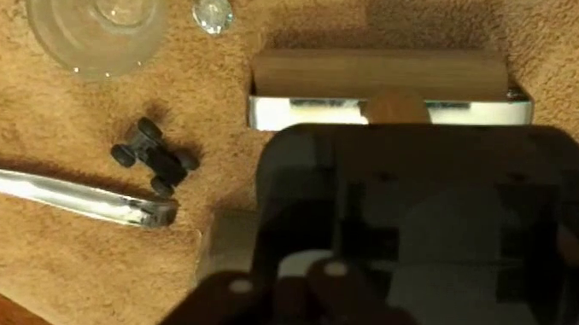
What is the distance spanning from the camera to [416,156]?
157mm

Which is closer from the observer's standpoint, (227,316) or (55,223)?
(227,316)

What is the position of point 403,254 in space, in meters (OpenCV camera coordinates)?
(0.027, 0.022, 0.147)

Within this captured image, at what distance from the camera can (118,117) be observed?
317 millimetres

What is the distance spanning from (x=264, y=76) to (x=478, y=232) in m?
0.146

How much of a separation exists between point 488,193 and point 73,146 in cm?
23.7

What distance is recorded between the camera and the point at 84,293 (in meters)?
0.351

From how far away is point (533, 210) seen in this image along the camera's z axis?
0.144 meters

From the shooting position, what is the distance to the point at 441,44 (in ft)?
1.022

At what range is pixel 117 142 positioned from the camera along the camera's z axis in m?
0.321

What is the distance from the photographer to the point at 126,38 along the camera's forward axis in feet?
0.985

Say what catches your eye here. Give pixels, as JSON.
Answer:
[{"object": "clear bead", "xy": [213, 11]}, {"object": "clear glass", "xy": [96, 14]}]

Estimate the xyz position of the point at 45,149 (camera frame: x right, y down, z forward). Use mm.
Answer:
(-122, -6, 323)

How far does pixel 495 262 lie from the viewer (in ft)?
0.482

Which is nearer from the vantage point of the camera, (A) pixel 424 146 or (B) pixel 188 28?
(A) pixel 424 146

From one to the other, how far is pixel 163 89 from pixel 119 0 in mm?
46

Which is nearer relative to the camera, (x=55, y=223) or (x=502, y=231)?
(x=502, y=231)

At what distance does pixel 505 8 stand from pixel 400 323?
0.248 metres
